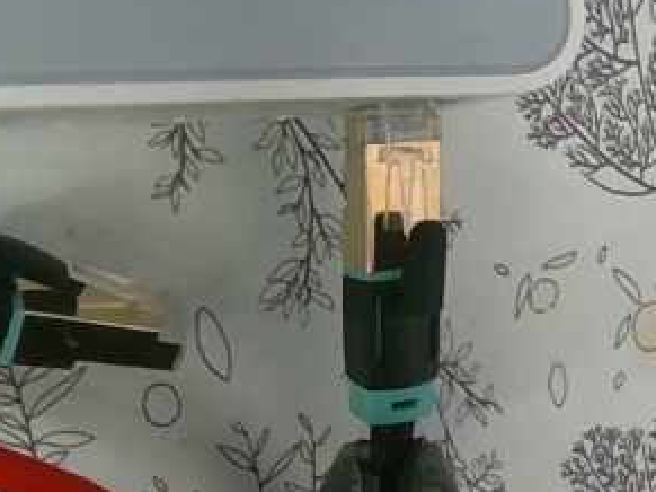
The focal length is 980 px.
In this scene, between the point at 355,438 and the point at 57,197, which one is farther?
the point at 355,438

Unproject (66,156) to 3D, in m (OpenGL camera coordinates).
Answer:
(-0.034, 0.011, -0.133)

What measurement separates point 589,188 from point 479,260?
25mm

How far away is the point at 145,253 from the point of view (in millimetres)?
138

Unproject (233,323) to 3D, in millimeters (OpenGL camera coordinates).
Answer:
(-14, -12, -144)

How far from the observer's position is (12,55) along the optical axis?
10.6 cm

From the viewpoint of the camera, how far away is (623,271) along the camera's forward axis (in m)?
0.172

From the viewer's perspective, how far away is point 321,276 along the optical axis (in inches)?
5.84

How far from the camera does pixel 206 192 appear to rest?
0.140 metres

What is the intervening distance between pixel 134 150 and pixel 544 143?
0.222 ft

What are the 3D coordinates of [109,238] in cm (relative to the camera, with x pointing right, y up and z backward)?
(-2.9, 0.1, -13.6)

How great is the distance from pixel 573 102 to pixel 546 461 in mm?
62

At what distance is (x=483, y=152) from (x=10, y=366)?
79 mm

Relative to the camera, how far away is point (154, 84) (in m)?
0.111

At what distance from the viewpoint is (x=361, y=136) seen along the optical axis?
12.2cm

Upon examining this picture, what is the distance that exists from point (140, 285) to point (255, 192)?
0.069 feet

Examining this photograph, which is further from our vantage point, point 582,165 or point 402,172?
point 582,165

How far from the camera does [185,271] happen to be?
0.140 metres

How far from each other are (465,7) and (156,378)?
0.215ft

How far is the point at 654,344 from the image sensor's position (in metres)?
0.177

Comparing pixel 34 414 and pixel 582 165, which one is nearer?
pixel 34 414
